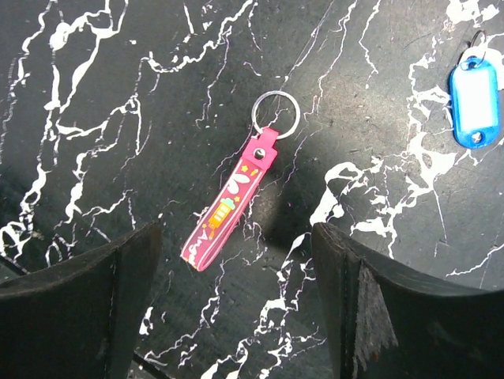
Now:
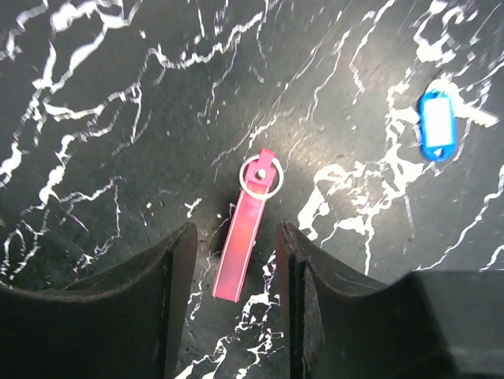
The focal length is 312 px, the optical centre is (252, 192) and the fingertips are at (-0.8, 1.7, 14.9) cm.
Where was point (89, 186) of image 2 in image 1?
[105, 200]
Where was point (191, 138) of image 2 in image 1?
[192, 145]
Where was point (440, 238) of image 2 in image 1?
[481, 238]
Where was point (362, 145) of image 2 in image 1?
[379, 136]
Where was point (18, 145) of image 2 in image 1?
[41, 165]
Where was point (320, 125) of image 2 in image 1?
[327, 118]
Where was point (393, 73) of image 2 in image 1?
[414, 45]
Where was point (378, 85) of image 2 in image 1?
[395, 62]
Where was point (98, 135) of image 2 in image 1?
[106, 150]
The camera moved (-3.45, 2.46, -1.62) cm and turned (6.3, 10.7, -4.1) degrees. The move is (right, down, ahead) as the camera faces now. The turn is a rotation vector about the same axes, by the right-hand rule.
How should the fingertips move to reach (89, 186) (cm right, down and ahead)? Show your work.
Same point in image 1: (105, 200)
Lens distortion: small
Corrected for the turn = (105, 200) rotated by (-6.3, -10.7, 4.1) degrees = (23, 223)
Parallax in x = 23 - 89 = -66 px
Pixels from centre = 23 - 252 = -229 px
Depth = (focal length * move right - pixels from centre * move ahead) / parallax = (312 * (-3.45) - (-229) * (-1.62)) / (-66) = (-1076.4 - 370.98) / (-66) = -1447.38 / (-66) = 21.9 cm
Right of the camera = (x - centre x) * depth / focal length = (89 - 252) * 21.9 / 312 = -11.4 cm
Down from the camera = (y - centre y) * depth / focal length = (186 - 192) * 21.9 / 312 = -0.4 cm
From the fingertips = (right, down, depth) - fingertips = (-11.4, -0.4, 21.9) - (-0.8, 1.7, 14.9) = (-10.6, -2.1, 7.0) cm
Between the fingers? no
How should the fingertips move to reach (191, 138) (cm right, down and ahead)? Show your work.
Same point in image 1: (192, 145)
Lens distortion: small
Corrected for the turn = (192, 145) rotated by (-6.3, -10.7, 4.1) degrees = (132, 172)
Parallax in x = 132 - 191 = -59 px
Pixels from centre = 132 - 252 = -120 px
Depth = (focal length * move right - pixels from centre * move ahead) / parallax = (312 * (-3.45) - (-120) * (-1.62)) / (-59) = (-1076.4 - 194.4) / (-59) = -1270.8 / (-59) = 21.5 cm
Right of the camera = (x - centre x) * depth / focal length = (191 - 252) * 21.5 / 312 = -4.2 cm
Down from the camera = (y - centre y) * depth / focal length = (138 - 192) * 21.5 / 312 = -3.7 cm
From the fingertips = (right, down, depth) - fingertips = (-4.2, -3.7, 21.5) - (-0.8, 1.7, 14.9) = (-3.4, -5.4, 6.6) cm
Between the fingers? no
